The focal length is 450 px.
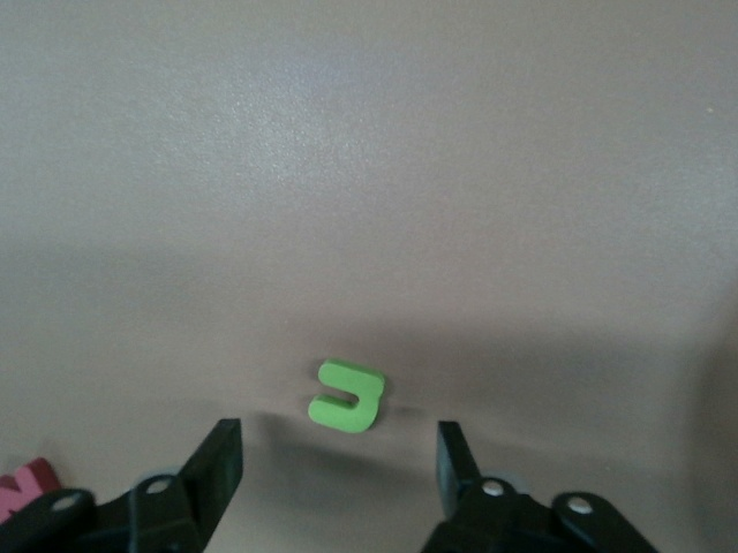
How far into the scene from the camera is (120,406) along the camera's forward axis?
176 mm

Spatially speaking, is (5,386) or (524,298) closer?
(524,298)

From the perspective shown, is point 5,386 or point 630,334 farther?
point 5,386

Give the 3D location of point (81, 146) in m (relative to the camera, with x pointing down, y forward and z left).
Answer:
(-0.051, 0.170, 0.112)

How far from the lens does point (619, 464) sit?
6.32 inches

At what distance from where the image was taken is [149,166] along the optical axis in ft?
0.553

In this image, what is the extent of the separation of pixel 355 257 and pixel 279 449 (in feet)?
0.263

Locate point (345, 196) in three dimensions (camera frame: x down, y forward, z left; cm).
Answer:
(-3.0, 16.3, 1.0)

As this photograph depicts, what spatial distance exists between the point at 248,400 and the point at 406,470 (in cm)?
6.6

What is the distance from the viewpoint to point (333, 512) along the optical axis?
172 mm

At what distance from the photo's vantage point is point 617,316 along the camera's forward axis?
157 millimetres

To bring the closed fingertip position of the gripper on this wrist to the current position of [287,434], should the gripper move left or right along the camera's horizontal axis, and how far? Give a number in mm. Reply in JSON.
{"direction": "left", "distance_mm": 22}

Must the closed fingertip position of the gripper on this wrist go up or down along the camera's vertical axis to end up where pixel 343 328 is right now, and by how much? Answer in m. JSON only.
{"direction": "up", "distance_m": 0.041}

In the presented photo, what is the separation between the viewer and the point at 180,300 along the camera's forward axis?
171 mm

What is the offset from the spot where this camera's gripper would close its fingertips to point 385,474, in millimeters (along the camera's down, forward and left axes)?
(15, 5, -16)

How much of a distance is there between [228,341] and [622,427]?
0.148 meters

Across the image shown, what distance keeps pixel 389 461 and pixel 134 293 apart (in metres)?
0.118

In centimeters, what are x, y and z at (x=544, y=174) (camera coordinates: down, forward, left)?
(-3.6, 15.6, -6.1)

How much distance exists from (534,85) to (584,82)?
0.017m

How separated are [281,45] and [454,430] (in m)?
0.147

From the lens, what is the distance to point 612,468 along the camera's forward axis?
0.528 ft

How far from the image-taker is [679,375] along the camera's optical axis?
0.513 feet

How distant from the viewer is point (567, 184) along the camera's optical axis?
15.6 centimetres

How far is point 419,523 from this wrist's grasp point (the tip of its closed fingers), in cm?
4.5

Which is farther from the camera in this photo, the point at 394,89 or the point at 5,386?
the point at 5,386
